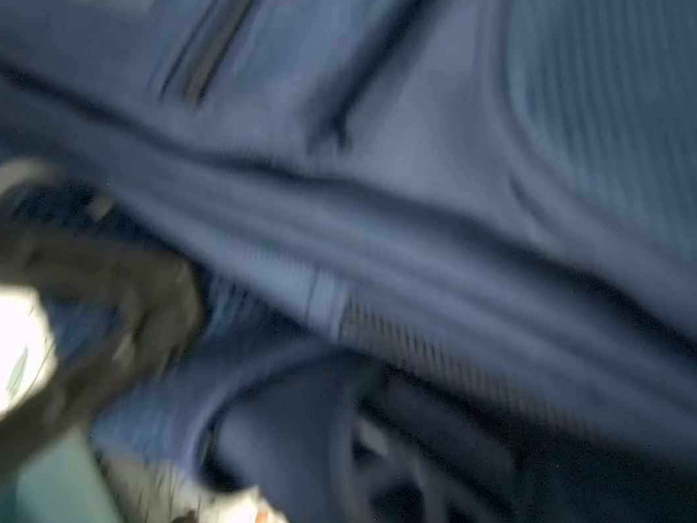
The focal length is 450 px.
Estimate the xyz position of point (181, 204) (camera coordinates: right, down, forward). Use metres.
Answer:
(-0.037, -0.011, 0.096)

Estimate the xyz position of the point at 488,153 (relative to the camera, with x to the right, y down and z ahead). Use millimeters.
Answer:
(20, -15, 68)

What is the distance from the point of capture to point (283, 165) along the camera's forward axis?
84mm

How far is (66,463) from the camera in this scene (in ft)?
0.599

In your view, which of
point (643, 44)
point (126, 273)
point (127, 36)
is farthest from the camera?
point (127, 36)

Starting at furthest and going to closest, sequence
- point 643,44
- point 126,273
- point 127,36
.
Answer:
point 127,36, point 126,273, point 643,44

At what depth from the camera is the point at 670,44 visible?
62 mm

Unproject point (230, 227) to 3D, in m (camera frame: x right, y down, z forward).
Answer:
(-0.025, -0.006, 0.091)

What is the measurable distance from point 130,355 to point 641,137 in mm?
85

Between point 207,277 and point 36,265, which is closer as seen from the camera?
point 36,265

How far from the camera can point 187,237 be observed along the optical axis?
0.096 metres

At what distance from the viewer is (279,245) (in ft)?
0.283

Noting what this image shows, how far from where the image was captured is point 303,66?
0.272 feet

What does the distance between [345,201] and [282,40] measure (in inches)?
1.34

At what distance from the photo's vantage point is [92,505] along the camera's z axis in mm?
171

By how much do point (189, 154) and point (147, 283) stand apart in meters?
0.027

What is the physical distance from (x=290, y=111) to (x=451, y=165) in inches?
1.22

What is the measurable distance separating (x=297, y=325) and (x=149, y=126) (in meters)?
0.052

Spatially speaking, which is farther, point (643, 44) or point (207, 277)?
point (207, 277)

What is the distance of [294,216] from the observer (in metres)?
0.083

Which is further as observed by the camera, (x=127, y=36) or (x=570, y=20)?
(x=127, y=36)

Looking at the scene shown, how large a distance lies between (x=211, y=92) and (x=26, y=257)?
0.046m

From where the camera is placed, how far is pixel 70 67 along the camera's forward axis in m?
0.109
